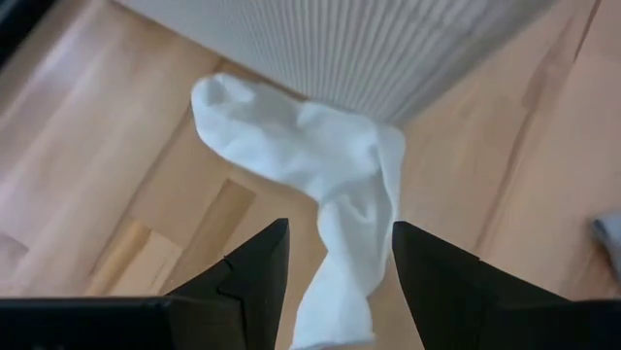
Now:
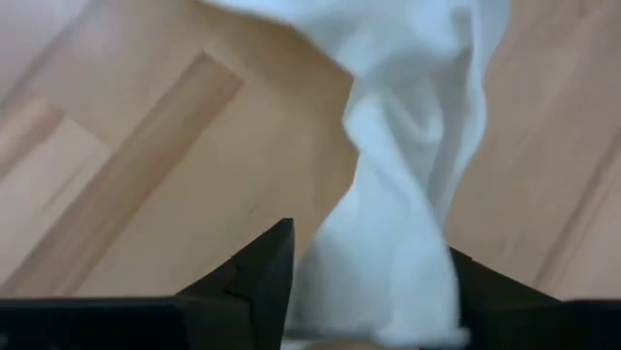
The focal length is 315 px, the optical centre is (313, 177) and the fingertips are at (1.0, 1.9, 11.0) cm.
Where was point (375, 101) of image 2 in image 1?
[331, 206]
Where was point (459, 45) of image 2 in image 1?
[375, 167]
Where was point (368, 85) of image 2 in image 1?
[326, 200]
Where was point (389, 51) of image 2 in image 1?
[336, 179]
